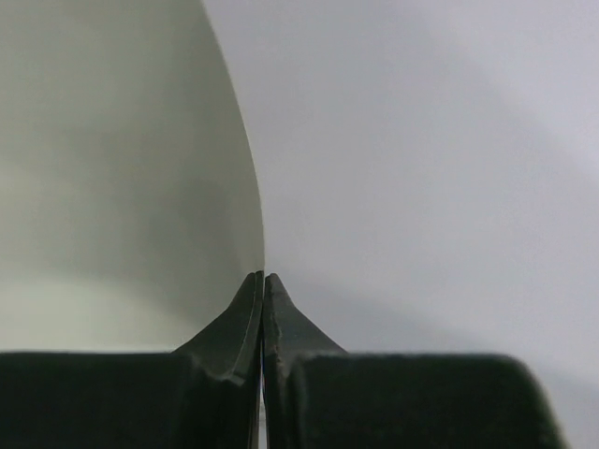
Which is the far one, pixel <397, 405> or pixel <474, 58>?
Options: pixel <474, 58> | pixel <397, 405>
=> pixel <474, 58>
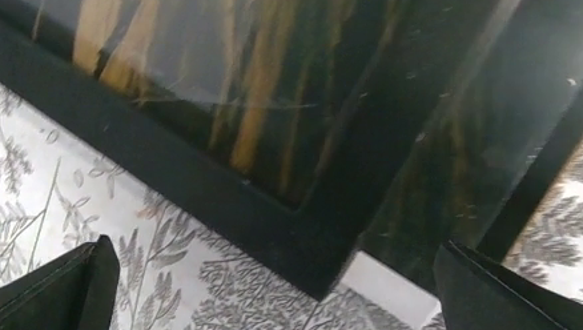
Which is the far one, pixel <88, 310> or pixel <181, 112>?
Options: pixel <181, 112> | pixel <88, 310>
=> pixel <181, 112>
